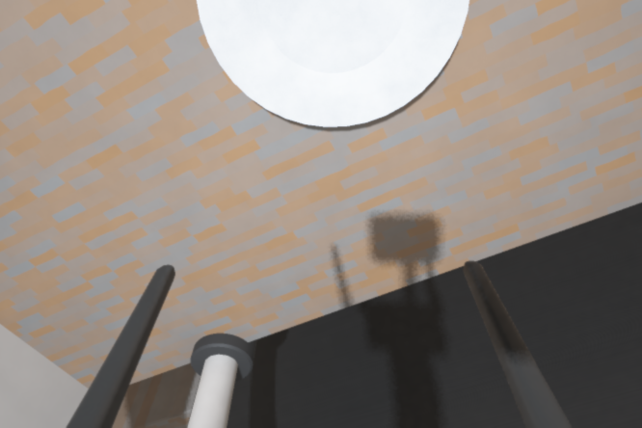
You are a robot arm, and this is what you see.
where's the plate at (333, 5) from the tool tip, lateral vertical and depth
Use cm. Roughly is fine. right: 1 / up: 3 / forward: 31
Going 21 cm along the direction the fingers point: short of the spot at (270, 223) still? Yep
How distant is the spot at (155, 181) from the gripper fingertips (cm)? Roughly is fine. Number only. 40
